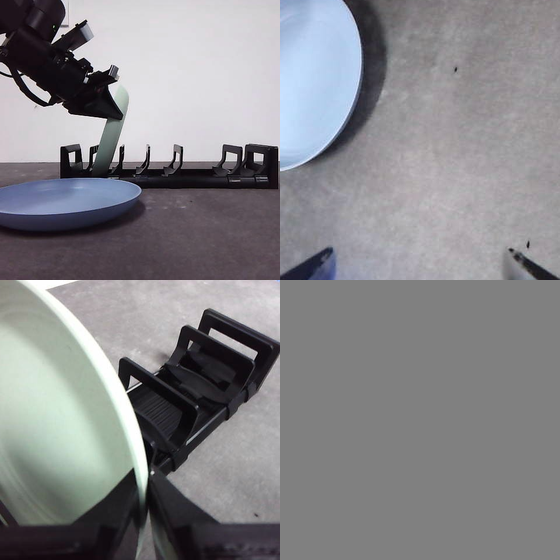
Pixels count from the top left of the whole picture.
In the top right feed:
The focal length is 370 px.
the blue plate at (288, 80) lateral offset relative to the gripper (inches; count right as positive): -6.0
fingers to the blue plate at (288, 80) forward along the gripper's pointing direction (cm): 32.5
